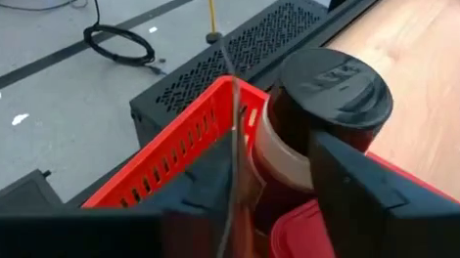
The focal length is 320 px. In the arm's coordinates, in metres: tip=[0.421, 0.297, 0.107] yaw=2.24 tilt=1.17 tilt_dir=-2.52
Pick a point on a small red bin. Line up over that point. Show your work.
Small red bin: pixel (183, 149)
Where the gripper would land: (271, 140)
Gap right in the image ~ -0.036 m
Gap up in the image ~ 0.034 m (measured in the arm's xy plane; from this camera angle, the point appears below the landing spot)
Image right, in the arm's axes = (cos(yaw), sin(yaw)) = (cos(2.24), sin(2.24)) = (-0.620, 0.784)
Image up, in the arm's axes = (-sin(yaw), cos(yaw)) = (-0.784, -0.620)
Move = gap right * image right + gap up * image up = -0.036 * (-0.620, 0.784) + 0.034 * (-0.784, -0.620) = (-0.004, -0.049) m
Target = tip + move = (0.421, 0.297) + (-0.004, -0.049) = (0.417, 0.248) m
Length of the move = sqrt((-0.004)**2 + (-0.049)**2) = 0.049 m
Already lined up (within 0.02 m)? 0.049 >= 0.02, so no
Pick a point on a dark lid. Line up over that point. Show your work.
Dark lid: pixel (333, 97)
Where the gripper would land: (271, 140)
Gap right in the image ~ 0.019 m
Gap up in the image ~ 0.009 m
Image right, in the arm's axes = (cos(yaw), sin(yaw)) = (cos(2.24), sin(2.24)) = (-0.620, 0.784)
Image up, in the arm's axes = (-sin(yaw), cos(yaw)) = (-0.784, -0.620)
Move = gap right * image right + gap up * image up = 0.019 * (-0.620, 0.784) + 0.009 * (-0.784, -0.620) = (-0.019, 0.009) m
Target = tip + move = (0.421, 0.297) + (-0.019, 0.009) = (0.402, 0.306) m
Length of the move = sqrt((-0.019)**2 + 0.009**2) = 0.021 m
Already lined up (within 0.02 m)? 0.021 >= 0.02, so no
